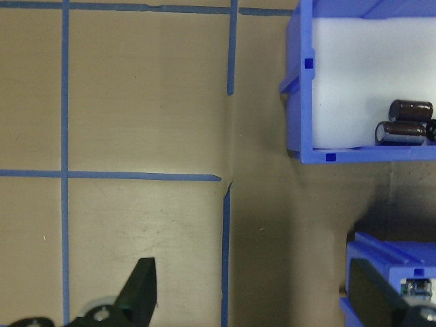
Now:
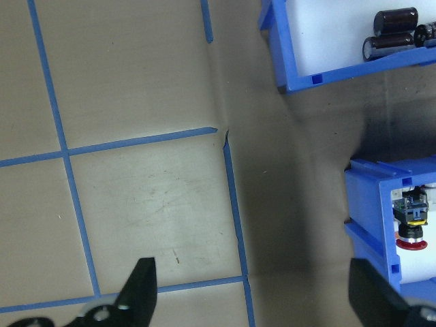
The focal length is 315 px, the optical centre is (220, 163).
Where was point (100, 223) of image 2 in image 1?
[85, 251]
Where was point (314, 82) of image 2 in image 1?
[327, 160]
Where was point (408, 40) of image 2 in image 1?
[420, 131]
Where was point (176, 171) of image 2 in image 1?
[172, 212]
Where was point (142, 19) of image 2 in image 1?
[169, 60]
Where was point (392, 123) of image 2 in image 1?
[393, 204]
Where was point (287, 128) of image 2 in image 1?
[291, 190]
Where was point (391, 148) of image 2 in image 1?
[388, 228]
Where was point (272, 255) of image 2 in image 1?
[254, 315]
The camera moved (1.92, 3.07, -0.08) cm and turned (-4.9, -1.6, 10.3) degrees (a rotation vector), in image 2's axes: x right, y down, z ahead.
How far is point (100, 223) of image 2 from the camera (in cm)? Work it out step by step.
Same point in image 1: (85, 251)
Lens distortion: small
Without the rotation = (85, 251) rotated by (4.9, 1.6, -10.3) degrees = (113, 243)
Shift in y = 243 − 223 = 20 px
Pixels from centre = 243 − 163 = 80 px
Depth = (focal length × move down − pixels from centre × move ahead) / shift = (315 × 3.07 − 80 × (-0.08)) / 20 = (967.05 − (-6.4)) / 20 = 973.45 / 20 = 48.7 cm
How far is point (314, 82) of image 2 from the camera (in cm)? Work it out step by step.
Same point in image 1: (327, 160)
Lens distortion: small
Without the rotation = (327, 160) rotated by (4.9, 1.6, -10.3) degrees = (333, 113)
Shift in y = 113 − 82 = 31 px
Pixels from centre = 113 − 163 = -50 px
Depth = (focal length × move down − pixels from centre × move ahead) / shift = (315 × 3.07 − (-50) × (-0.08)) / 31 = (967.05 − 4) / 31 = 963.05 / 31 = 31.1 cm
